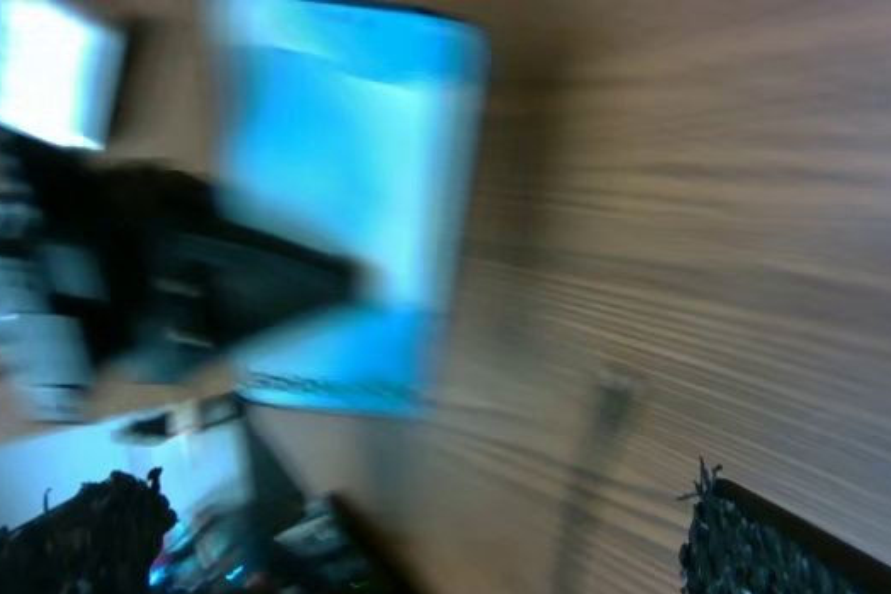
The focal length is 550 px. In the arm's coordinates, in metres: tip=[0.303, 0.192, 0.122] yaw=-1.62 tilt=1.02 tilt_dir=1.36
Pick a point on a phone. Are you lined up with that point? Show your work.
Phone: pixel (356, 77)
Spot straight below the gripper: (814, 354)
Offset right in the image: about -0.104 m
Offset up in the image: about 0.080 m
Image right, in the arm's axes = (cos(yaw), sin(yaw)) = (cos(-1.62), sin(-1.62)) = (-0.049, -0.999)
Image up, in the arm's axes = (-sin(yaw), cos(yaw)) = (0.999, -0.049)
Move = offset right * image right + offset up * image up = -0.104 * (-0.049, -0.999) + 0.080 * (0.999, -0.049) = (0.085, 0.100) m
Goal = tip + move = (0.303, 0.192) + (0.085, 0.100) = (0.388, 0.292) m
Length of the move = sqrt(0.085^2 + 0.100^2) = 0.131 m
Lined up (within 0.02 m)? 0.131 >= 0.02, so no
